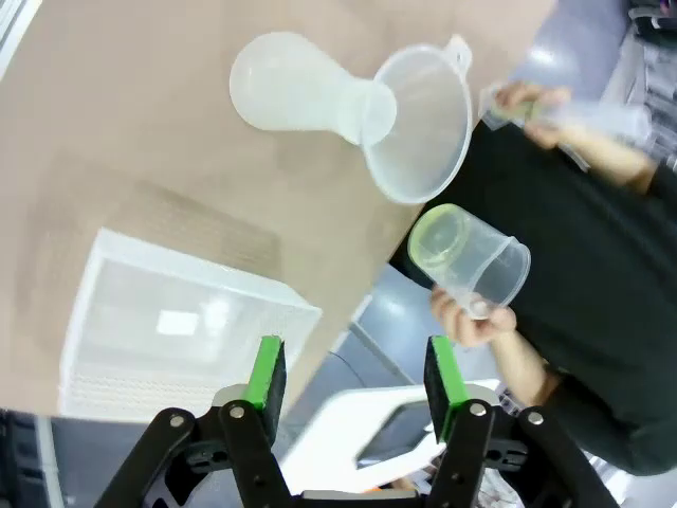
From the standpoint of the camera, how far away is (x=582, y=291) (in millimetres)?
480

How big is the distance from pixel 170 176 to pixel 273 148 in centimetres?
11.8

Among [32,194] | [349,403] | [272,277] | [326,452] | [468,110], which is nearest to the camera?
[468,110]

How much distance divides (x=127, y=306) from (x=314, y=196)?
26.9 cm

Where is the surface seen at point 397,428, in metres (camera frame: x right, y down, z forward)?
(0.173, 0.529, 1.124)

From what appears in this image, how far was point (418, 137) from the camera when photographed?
267mm

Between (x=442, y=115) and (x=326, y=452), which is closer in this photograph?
(x=442, y=115)

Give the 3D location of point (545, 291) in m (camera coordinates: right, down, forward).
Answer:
(0.310, 0.047, 0.528)

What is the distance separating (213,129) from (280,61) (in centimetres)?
10.0

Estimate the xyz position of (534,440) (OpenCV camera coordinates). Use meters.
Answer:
(0.052, 0.048, 0.086)

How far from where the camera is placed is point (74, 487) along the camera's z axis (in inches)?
60.59

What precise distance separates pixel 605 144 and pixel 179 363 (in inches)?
28.10

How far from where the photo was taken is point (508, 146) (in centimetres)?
59.6

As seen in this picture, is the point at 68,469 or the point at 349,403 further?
the point at 68,469

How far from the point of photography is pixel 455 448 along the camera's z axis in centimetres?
8.5

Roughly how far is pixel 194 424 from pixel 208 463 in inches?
0.51

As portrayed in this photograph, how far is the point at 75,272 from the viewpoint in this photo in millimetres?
338

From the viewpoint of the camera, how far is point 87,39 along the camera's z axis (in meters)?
0.238

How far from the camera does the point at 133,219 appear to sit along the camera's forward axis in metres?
0.355

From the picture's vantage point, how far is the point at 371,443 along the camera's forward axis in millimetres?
1075

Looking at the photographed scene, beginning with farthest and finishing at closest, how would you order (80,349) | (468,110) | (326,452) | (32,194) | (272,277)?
(326,452)
(272,277)
(80,349)
(32,194)
(468,110)

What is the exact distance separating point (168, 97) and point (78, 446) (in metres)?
1.964

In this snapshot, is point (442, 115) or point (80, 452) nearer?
point (442, 115)
